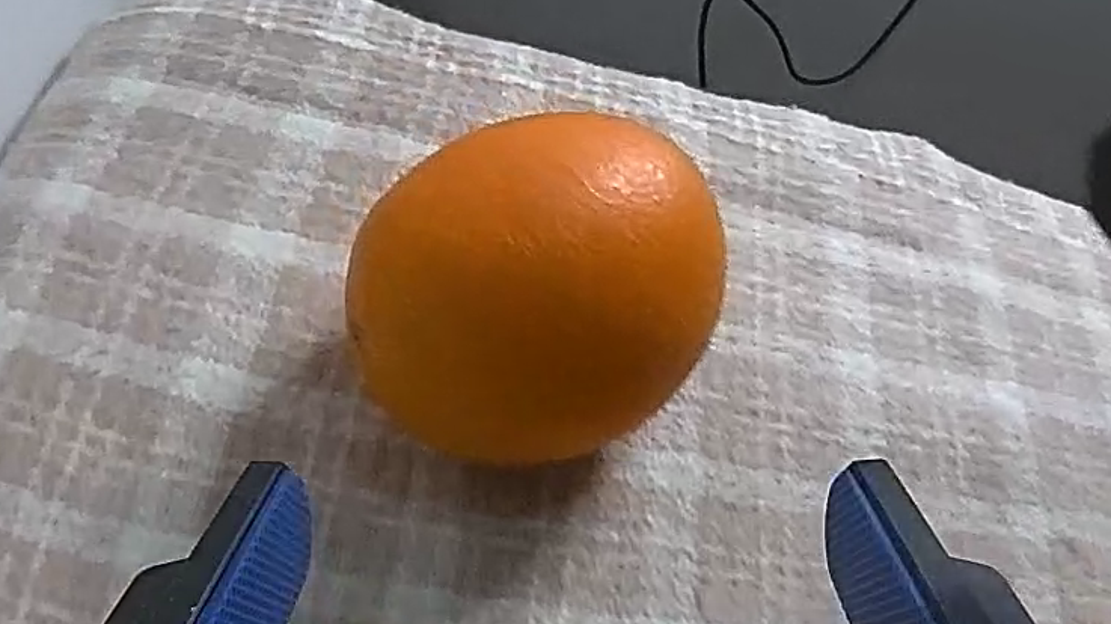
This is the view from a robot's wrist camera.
the large orange located at column 531, row 288 grasp width (cm) ... 7
